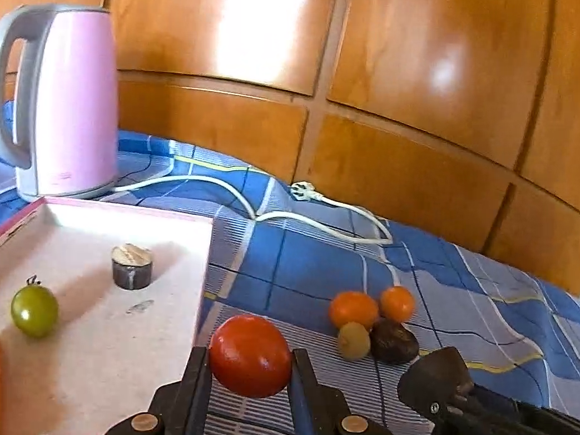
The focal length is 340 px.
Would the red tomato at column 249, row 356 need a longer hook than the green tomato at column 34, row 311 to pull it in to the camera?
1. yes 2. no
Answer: 2.
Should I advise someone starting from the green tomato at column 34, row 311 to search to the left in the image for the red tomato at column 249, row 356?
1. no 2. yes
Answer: 1.
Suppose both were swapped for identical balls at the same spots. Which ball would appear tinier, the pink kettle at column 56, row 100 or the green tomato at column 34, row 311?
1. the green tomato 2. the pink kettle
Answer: 2.
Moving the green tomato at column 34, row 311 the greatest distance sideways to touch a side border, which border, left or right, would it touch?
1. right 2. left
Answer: 1.
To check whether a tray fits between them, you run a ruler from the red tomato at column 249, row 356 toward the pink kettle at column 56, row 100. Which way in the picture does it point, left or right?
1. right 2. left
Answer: 2.
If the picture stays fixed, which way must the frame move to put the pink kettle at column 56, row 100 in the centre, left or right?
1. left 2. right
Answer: 1.
